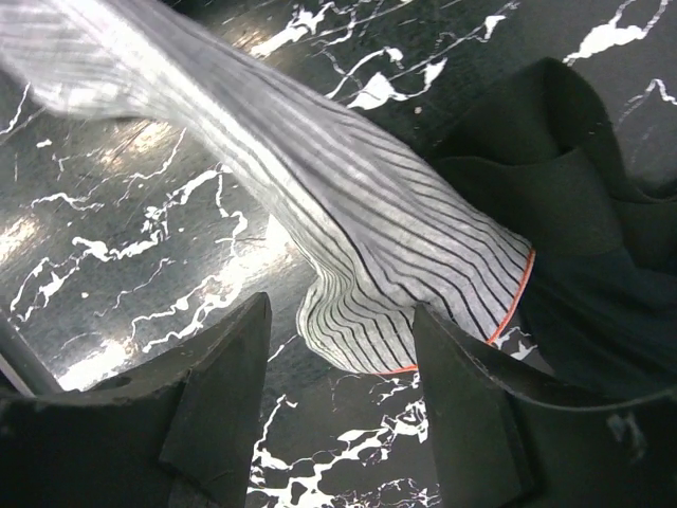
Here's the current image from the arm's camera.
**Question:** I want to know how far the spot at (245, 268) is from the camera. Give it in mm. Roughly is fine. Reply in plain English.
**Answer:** From the lens, the spot at (245, 268) is about 229 millimetres away.

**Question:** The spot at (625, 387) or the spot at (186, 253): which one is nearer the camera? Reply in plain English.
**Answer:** Of the two, the spot at (625, 387) and the spot at (186, 253), the one nearest the camera is the spot at (625, 387).

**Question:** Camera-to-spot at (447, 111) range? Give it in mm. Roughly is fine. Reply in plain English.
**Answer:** The spot at (447, 111) lies at roughly 202 millimetres from the camera.

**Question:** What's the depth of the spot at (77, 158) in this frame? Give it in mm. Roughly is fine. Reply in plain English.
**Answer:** Seen from the camera, the spot at (77, 158) lies at a depth of 223 millimetres.

